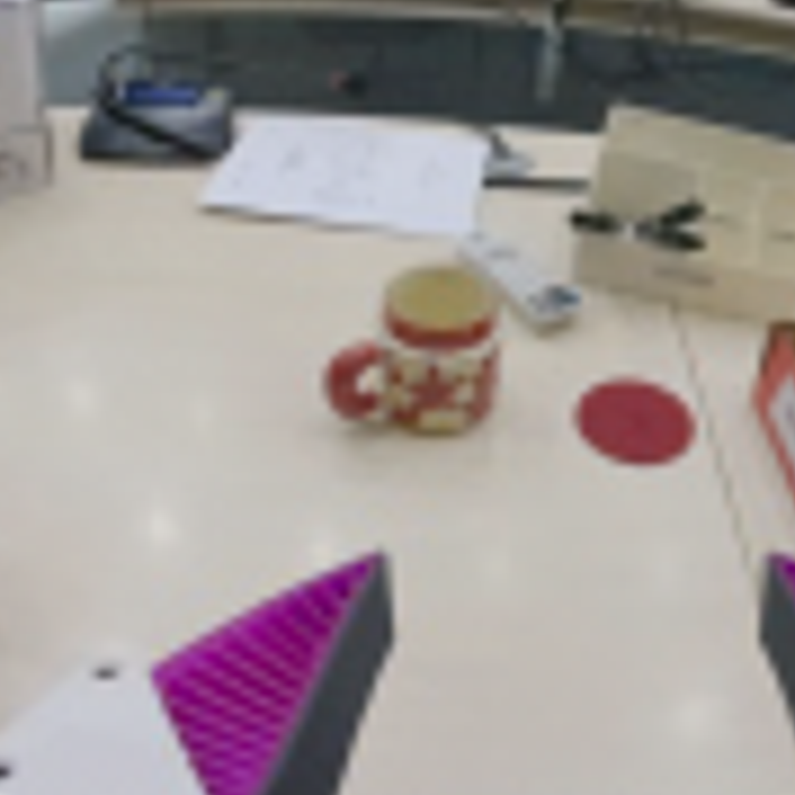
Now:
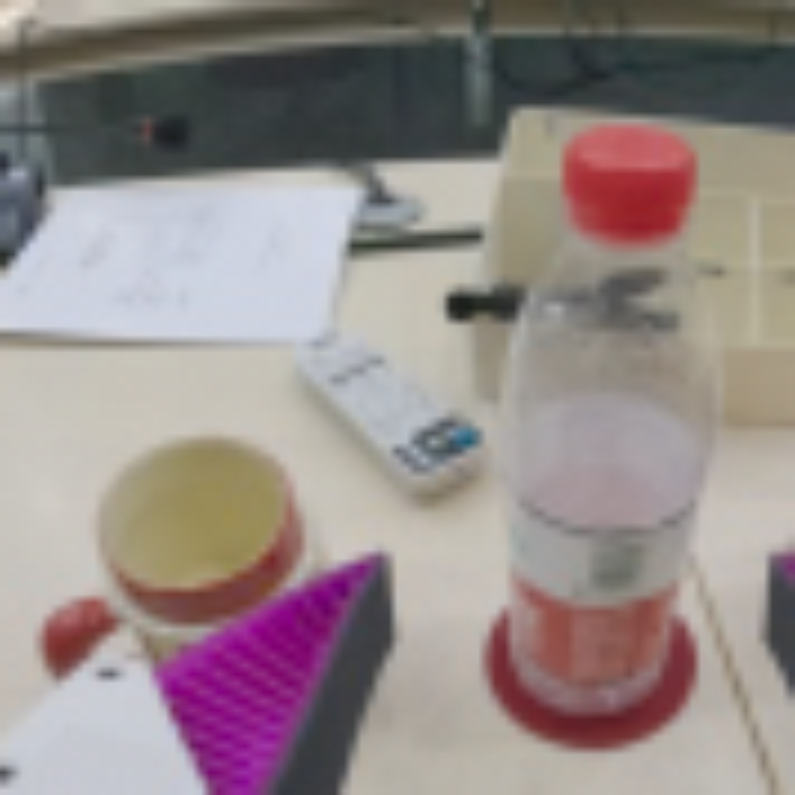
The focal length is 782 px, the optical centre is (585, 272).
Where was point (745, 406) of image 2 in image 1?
[739, 308]
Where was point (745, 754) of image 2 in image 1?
[717, 480]
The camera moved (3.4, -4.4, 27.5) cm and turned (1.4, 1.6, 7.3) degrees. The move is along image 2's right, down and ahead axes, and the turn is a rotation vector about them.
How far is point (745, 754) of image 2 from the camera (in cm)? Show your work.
Match in image 1: (717, 480)
Lens distortion: too large to triangulate
Depth ≈ 26.6 cm
